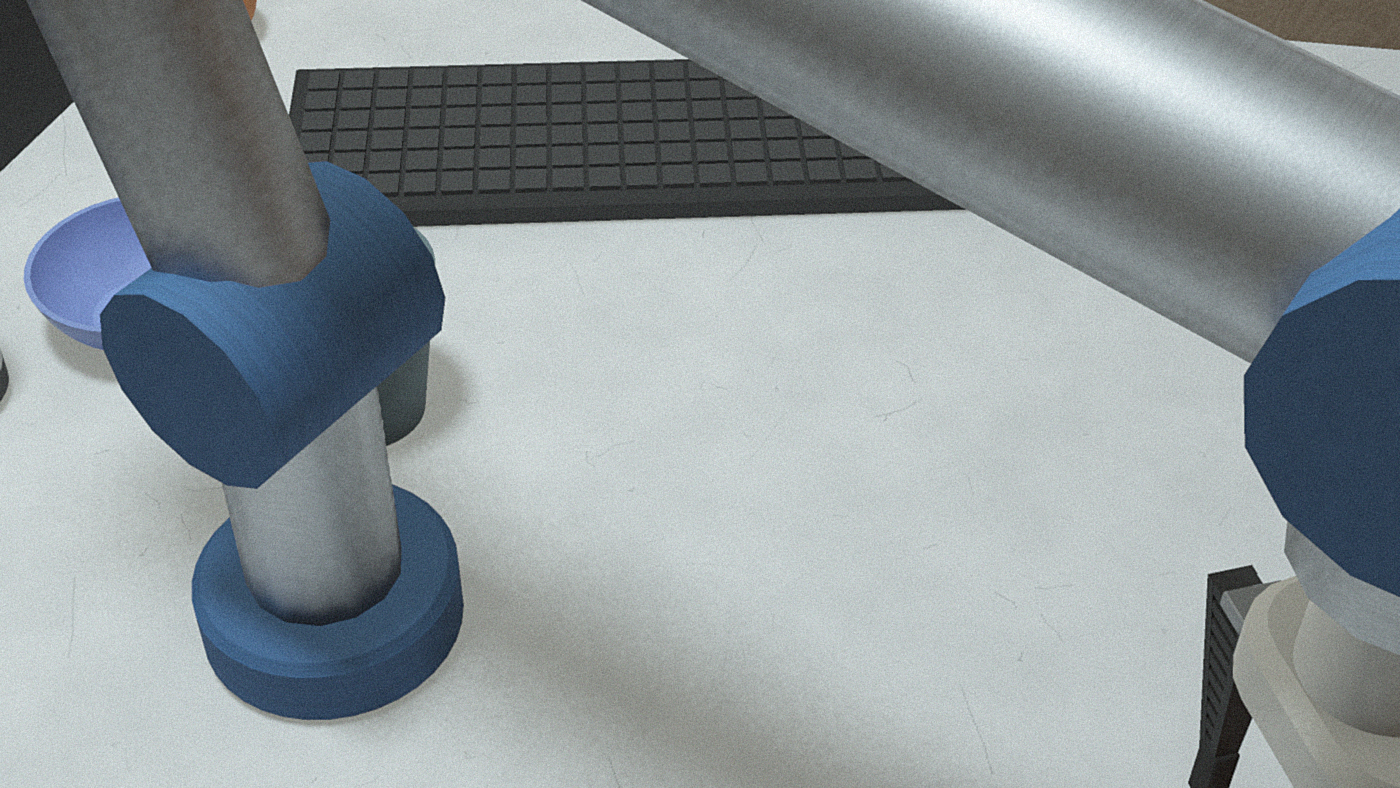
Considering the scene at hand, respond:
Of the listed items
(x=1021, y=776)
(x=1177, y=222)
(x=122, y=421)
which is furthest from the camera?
(x=122, y=421)

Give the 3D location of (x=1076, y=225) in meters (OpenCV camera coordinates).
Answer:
(0.078, -0.035, 0.388)

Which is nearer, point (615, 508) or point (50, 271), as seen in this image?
point (615, 508)

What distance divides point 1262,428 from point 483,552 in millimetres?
477

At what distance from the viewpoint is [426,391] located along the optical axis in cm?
85.5

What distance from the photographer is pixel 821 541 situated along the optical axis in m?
0.806

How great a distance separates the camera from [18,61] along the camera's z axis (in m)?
0.981

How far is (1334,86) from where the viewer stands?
1.224 ft

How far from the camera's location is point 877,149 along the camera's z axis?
1.348 feet

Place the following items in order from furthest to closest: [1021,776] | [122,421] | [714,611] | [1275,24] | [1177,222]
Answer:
[1275,24] > [122,421] > [714,611] > [1021,776] > [1177,222]

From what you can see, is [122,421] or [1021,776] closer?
[1021,776]

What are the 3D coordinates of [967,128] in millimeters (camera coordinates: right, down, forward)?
(56, -55, 389)

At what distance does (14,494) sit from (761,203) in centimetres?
38.9

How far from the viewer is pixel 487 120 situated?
0.999 m

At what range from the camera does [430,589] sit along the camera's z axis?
29.09 inches

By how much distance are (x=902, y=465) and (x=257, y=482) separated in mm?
315

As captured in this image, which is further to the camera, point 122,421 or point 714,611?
point 122,421

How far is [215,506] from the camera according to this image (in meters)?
0.817

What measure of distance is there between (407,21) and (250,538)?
484mm

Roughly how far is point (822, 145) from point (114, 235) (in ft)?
1.194

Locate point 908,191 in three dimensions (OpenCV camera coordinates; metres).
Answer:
(0.108, -0.105, 0.963)

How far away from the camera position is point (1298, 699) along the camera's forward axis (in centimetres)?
45.3

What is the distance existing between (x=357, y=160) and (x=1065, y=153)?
648 mm
